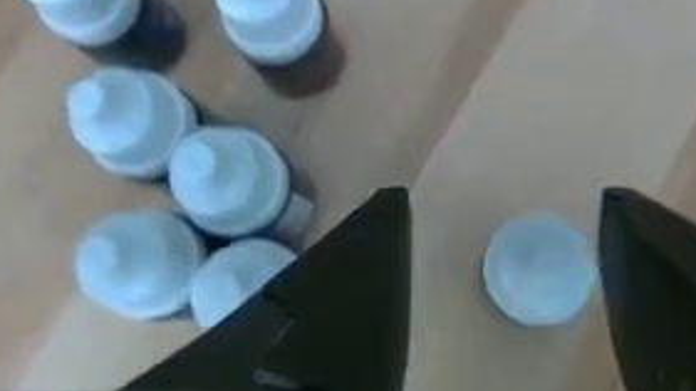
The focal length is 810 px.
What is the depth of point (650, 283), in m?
0.087
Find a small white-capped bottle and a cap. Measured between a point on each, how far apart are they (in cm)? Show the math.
Small white-capped bottle: pixel (105, 11), depth ≈ 14.4 cm
Cap: pixel (538, 268), depth ≈ 14.9 cm
Difference in the image plane ≈ 9.1 cm
Depth difference = 14.9 − 14.4 = 0.5 cm
Straight-line distance = √(difference in the image plane² + depth difference²) = √(9.1² + 0.5²) = 9.1 cm
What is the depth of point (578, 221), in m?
0.162
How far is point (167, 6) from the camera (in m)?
0.171
